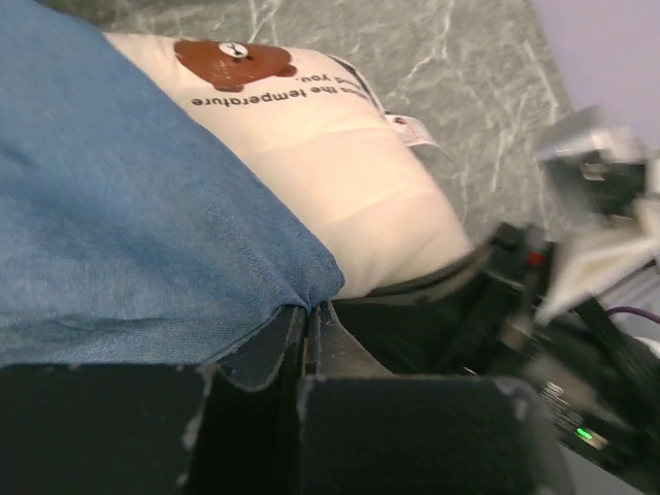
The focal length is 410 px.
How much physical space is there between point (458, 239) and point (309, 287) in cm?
15.9

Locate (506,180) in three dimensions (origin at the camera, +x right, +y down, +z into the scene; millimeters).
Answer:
(230, -89, 519)

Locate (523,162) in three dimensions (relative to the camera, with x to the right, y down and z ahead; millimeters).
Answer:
(258, -116, 531)

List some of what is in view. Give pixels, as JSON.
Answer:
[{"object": "cream pillow", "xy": [340, 196]}]

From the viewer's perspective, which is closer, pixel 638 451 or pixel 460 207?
pixel 638 451

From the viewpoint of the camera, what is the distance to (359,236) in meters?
0.237

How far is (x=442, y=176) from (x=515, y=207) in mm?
113

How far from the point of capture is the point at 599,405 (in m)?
0.163

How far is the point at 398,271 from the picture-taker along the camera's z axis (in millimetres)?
245

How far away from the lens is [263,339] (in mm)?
96

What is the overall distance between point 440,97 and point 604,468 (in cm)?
43.2

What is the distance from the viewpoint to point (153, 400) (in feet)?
0.105

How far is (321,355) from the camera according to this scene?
8.6 cm

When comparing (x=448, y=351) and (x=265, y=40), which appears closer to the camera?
(x=448, y=351)

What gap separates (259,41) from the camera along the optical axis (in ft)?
1.406

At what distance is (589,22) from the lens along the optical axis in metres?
0.537

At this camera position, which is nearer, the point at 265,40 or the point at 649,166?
the point at 649,166

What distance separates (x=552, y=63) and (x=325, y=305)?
2.018 ft
